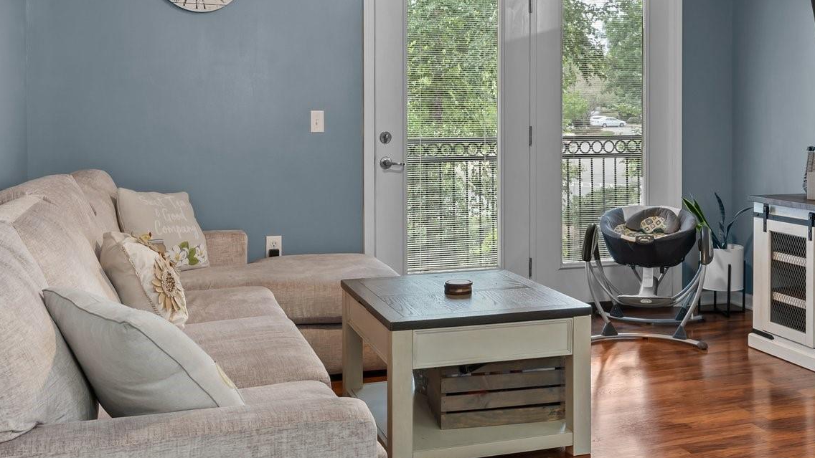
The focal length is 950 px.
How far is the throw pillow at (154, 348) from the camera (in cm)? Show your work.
Opposite edges: (43, 292), (243, 402)
Physical span ≈ 40.8 cm
Span in pixels = √((243 - 43)² + (402 - 292)²) = 228 px
Depth = focal length · physical span / span in pixels = 950 · 40.8 / 228 = 170.0 cm
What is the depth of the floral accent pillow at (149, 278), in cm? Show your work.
Opposite edges: (103, 233), (184, 324)
Physical span ≈ 37.2 cm
Span in pixels = √((184 - 103)² + (324 - 233)²) = 122 px
Depth = focal length · physical span / span in pixels = 950 · 37.2 / 122 = 289.7 cm
